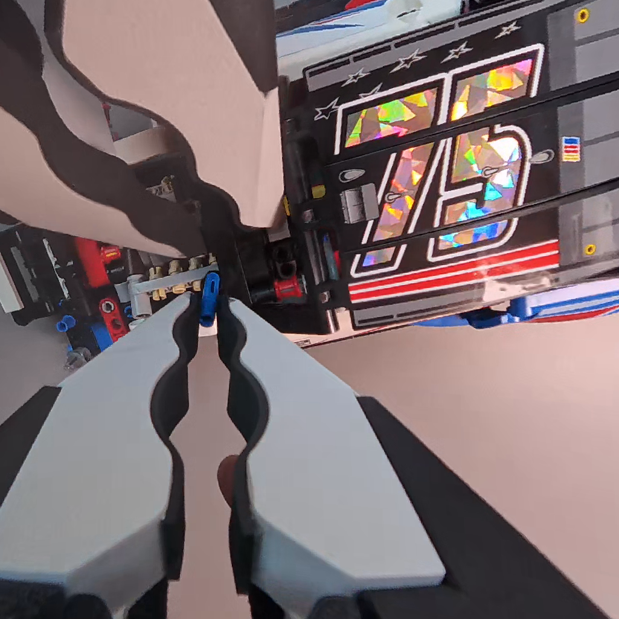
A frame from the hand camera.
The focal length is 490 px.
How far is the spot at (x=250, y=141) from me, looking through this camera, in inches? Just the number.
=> 4
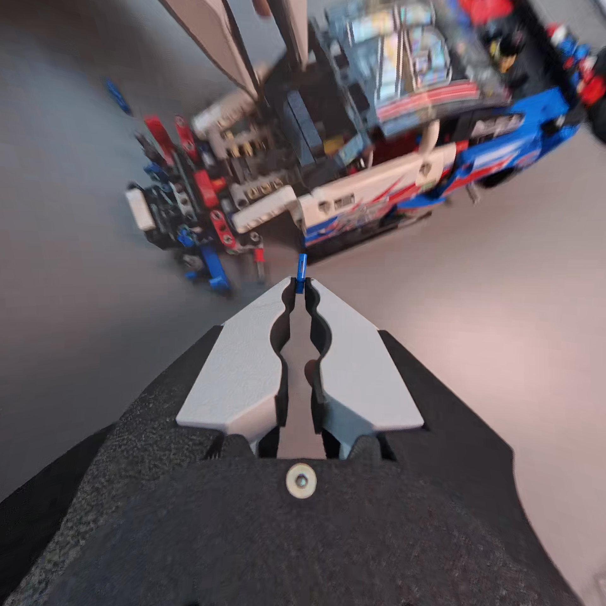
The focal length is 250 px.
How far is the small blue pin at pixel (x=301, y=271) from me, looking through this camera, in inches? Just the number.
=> 6
